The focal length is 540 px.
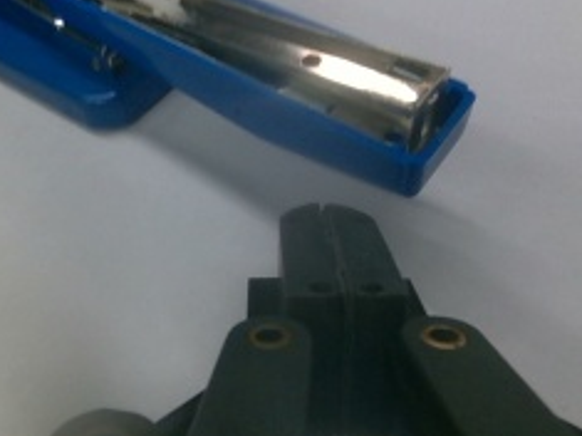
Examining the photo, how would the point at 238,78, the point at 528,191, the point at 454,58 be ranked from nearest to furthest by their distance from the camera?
the point at 238,78 → the point at 528,191 → the point at 454,58

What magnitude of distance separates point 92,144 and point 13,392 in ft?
0.223

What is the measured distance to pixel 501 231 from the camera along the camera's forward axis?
0.426 feet

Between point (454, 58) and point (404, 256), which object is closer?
point (404, 256)

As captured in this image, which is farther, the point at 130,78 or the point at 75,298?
the point at 130,78

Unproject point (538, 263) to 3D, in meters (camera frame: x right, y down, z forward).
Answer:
(0.057, 0.011, 0.125)

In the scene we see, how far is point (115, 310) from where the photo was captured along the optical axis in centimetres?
12.1

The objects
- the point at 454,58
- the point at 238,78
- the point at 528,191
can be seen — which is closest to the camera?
the point at 238,78

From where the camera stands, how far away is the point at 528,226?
0.131 metres

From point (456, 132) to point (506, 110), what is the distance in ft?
0.174

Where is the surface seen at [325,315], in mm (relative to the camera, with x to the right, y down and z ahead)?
(5, 14, 75)

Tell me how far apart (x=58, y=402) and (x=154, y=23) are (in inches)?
3.44

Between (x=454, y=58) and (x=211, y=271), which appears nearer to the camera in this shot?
(x=211, y=271)

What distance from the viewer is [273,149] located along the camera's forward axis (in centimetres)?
14.5

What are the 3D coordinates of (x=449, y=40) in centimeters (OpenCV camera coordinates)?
(4.9, -5.5, 16.7)

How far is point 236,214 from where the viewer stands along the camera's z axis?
134mm

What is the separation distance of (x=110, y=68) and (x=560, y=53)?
131 mm

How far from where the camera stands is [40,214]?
0.445 ft

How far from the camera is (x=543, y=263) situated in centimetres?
12.5

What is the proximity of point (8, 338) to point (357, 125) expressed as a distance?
3.51 inches

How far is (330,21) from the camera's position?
17.4 centimetres

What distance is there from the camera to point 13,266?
12.8cm

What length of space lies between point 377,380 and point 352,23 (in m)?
0.130
